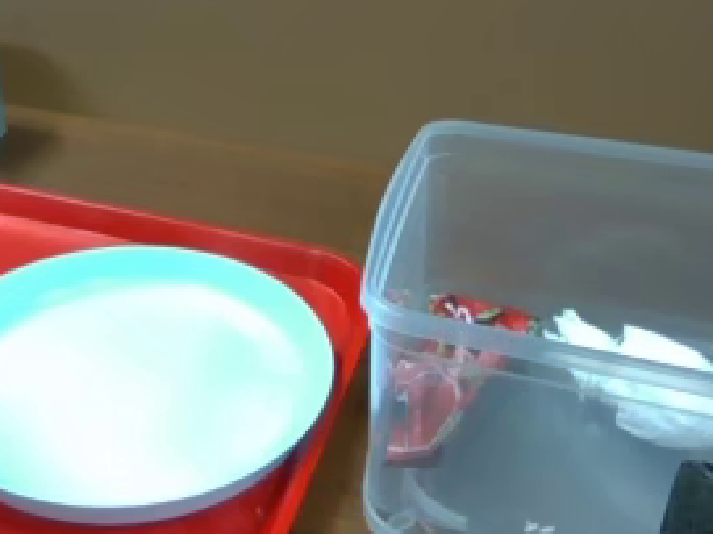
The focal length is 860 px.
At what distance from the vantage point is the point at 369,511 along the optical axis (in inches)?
13.20

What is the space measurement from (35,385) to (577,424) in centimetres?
23.3

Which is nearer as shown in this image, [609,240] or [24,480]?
[24,480]

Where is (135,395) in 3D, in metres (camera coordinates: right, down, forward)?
(-0.100, 0.058, 0.380)

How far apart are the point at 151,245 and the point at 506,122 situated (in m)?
0.266

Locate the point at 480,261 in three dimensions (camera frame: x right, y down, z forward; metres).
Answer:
(0.061, -0.004, 0.447)

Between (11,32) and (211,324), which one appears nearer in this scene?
(211,324)

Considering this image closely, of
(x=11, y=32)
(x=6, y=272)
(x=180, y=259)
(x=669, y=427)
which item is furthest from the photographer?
(x=11, y=32)

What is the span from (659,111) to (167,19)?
35.1 centimetres

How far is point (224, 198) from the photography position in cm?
56.6

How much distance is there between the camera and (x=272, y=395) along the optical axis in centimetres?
38.6

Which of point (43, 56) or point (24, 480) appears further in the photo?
point (43, 56)

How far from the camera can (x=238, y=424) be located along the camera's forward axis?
0.372 metres

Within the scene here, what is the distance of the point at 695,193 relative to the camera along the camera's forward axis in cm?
41.5

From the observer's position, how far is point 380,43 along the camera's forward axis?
596mm

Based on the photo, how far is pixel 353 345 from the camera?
41.8cm

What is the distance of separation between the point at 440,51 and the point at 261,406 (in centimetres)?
31.2

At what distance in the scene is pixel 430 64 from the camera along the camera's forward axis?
0.595m

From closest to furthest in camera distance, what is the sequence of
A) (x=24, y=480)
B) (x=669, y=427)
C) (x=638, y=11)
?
(x=669, y=427) < (x=24, y=480) < (x=638, y=11)

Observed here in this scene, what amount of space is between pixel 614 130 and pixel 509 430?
0.356 metres

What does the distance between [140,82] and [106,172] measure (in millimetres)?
102

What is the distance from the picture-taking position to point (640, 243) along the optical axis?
1.416ft

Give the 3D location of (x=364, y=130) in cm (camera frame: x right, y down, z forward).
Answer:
(0.4, -10.1, 63.0)
